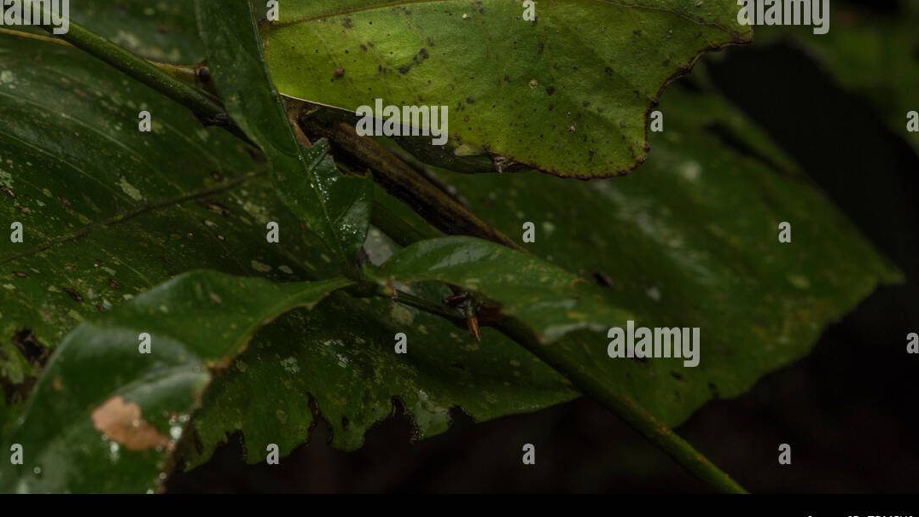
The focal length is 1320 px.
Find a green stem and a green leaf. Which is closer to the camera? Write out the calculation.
Green stem: at (586, 387), depth ≈ 14.2 cm
Green leaf: at (600, 243), depth ≈ 20.2 cm
Comparison: 14.2 < 20.2
Closer: green stem
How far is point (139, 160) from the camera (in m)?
0.16
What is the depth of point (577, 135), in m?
0.14
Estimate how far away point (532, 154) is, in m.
0.14
